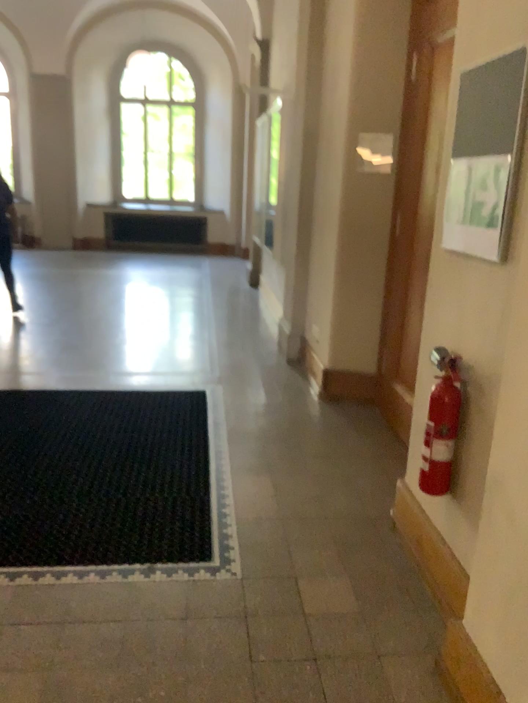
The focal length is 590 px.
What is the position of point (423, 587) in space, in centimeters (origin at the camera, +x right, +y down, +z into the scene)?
(59, 90, 217)

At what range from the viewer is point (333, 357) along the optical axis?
4.03m

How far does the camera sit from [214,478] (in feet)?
9.55

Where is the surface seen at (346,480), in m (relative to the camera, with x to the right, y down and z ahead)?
(0.42, 0.68, 2.95)

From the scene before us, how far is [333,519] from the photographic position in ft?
8.54

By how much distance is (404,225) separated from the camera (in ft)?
11.7

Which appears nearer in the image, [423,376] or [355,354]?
[423,376]

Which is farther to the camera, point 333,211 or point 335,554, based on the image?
point 333,211

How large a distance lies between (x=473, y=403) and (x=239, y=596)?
1046 millimetres

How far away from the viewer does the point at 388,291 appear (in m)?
3.79

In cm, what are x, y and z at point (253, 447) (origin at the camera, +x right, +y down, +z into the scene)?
(-5, 57, 327)

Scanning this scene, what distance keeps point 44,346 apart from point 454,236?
152 inches

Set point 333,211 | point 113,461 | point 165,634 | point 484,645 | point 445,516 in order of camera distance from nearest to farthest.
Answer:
1. point 484,645
2. point 165,634
3. point 445,516
4. point 113,461
5. point 333,211

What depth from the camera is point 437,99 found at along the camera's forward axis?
2.24 m

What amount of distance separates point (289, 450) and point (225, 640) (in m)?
1.44

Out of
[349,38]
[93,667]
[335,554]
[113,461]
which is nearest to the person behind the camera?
[93,667]

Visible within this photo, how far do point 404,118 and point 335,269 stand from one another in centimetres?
100

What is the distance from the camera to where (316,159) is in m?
4.43

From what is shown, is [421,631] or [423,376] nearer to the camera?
[421,631]

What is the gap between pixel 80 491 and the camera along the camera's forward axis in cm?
273

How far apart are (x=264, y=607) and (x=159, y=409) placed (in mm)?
1904

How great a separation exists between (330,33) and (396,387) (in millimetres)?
2438

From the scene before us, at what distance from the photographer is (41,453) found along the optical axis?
3078mm
